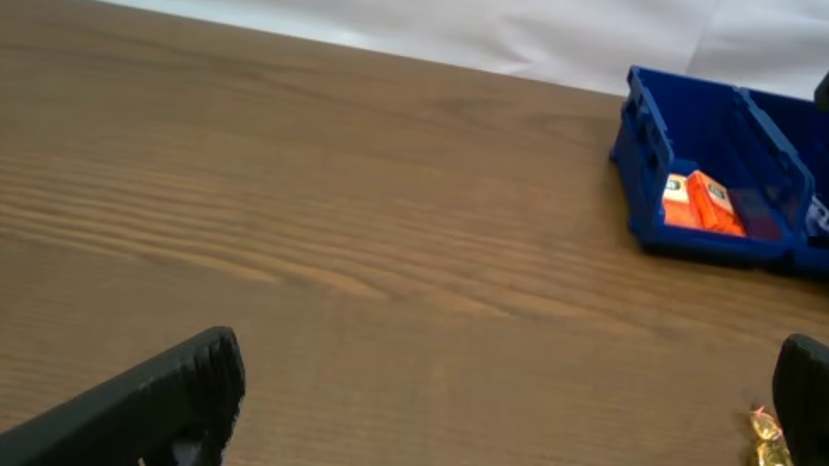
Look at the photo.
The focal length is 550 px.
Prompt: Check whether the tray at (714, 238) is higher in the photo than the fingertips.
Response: yes

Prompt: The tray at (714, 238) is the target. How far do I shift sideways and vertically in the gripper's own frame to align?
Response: right 13 centimetres, then down 14 centimetres

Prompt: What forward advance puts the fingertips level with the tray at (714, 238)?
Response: 25 centimetres

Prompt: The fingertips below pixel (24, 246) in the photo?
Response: yes

